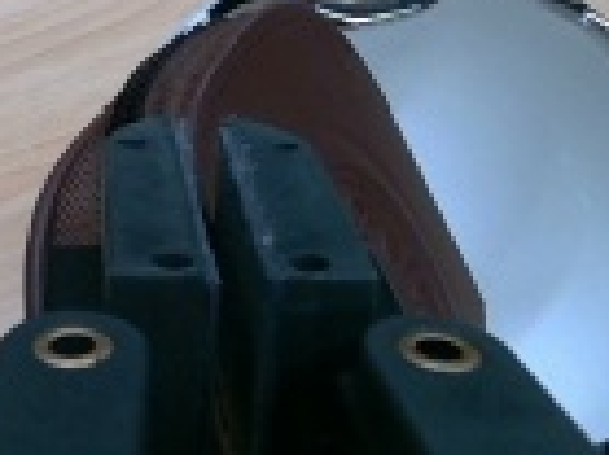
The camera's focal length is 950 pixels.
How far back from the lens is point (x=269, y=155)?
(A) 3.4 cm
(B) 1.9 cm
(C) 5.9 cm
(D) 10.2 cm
(D)
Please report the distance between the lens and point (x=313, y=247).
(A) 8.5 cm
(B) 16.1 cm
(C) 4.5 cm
(A)
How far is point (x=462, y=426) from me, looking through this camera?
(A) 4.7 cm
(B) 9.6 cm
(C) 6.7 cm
(C)
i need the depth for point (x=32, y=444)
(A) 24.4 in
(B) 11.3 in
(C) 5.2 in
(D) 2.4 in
(D)
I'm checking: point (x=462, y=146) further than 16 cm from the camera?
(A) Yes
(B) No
(A)
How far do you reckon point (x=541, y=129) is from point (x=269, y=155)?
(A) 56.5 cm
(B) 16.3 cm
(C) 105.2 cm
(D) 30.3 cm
(B)
